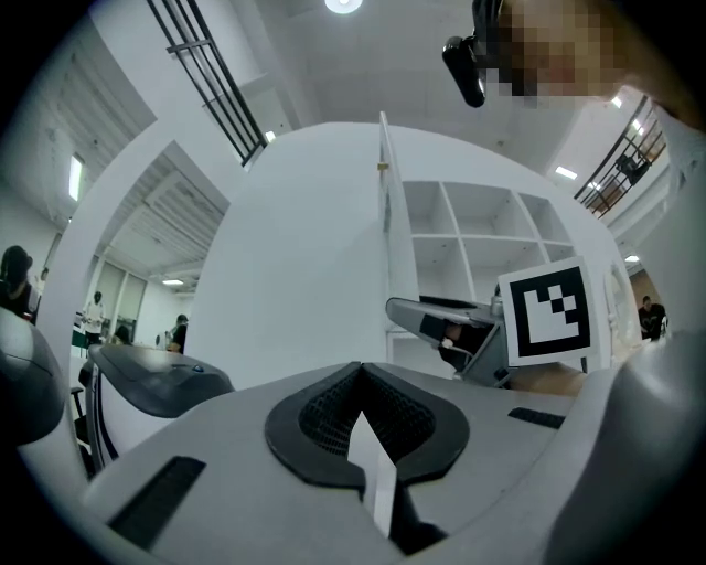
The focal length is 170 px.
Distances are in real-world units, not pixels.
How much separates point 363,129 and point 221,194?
155.9 cm

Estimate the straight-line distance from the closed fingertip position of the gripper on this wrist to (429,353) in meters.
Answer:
0.615

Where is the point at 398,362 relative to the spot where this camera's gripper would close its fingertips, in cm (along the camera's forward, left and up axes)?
(50.1, -15.6, -26.7)

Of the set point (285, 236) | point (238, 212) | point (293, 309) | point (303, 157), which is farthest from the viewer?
point (303, 157)

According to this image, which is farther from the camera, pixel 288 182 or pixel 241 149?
pixel 241 149

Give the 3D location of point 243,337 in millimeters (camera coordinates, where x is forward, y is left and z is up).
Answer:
(757, 602, -293)

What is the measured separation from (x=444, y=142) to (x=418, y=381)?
190.0 cm

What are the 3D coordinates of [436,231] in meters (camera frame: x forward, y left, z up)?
(0.760, -0.391, 0.251)

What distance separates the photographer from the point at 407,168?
41.45 inches

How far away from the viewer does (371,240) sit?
0.859m

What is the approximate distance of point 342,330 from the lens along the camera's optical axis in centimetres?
71.5

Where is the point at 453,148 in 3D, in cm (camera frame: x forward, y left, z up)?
(112.8, -86.5, 119.6)

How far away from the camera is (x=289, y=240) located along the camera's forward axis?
0.941 metres

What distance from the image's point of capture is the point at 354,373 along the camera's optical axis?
9.6 centimetres

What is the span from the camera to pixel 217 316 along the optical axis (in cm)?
82.4

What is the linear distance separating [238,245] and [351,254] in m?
0.819

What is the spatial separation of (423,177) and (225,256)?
4.885 ft

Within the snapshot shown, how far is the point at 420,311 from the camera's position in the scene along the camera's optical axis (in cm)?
15.1

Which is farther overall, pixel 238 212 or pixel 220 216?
pixel 220 216

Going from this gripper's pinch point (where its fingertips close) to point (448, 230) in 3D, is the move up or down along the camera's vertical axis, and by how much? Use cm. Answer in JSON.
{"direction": "up", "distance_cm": 26.3}

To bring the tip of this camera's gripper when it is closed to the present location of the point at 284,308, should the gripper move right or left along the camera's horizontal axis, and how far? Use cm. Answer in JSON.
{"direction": "left", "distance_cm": 37.4}

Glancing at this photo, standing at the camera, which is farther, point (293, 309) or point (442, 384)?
point (293, 309)

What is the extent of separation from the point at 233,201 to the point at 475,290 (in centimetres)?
196.1

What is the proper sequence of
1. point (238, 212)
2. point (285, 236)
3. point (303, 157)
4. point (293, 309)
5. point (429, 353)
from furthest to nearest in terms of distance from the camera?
point (303, 157), point (238, 212), point (285, 236), point (293, 309), point (429, 353)

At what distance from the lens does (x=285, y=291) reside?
819mm

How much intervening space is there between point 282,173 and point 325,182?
0.517m

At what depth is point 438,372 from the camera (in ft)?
1.879
